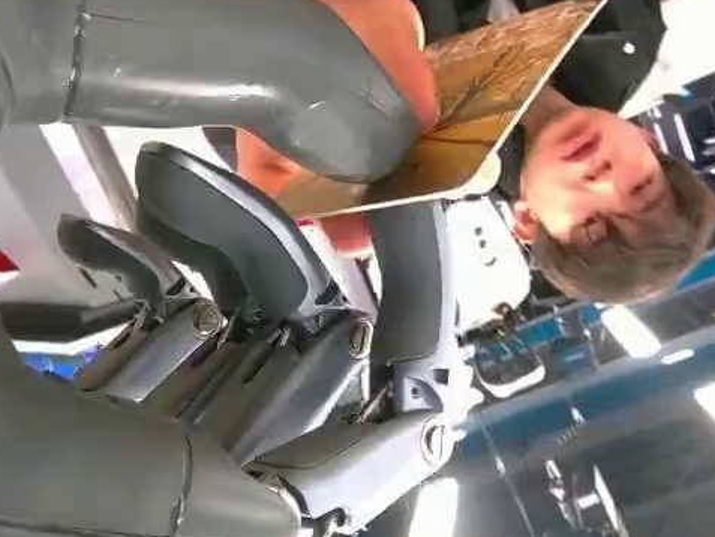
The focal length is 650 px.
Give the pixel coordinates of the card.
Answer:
[489,83]

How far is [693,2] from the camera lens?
2.684m

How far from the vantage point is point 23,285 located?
1.326 meters

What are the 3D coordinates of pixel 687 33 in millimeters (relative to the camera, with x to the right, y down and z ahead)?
(1406, -1001, 2712)

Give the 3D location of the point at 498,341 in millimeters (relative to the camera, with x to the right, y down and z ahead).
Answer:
(468, 242, 2122)

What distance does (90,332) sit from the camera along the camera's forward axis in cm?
122.9

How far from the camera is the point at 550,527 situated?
209.3cm

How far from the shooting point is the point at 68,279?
1.310 metres

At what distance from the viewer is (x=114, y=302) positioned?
1.329 meters

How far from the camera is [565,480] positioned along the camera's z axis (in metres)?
2.110

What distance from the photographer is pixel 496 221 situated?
1989 mm
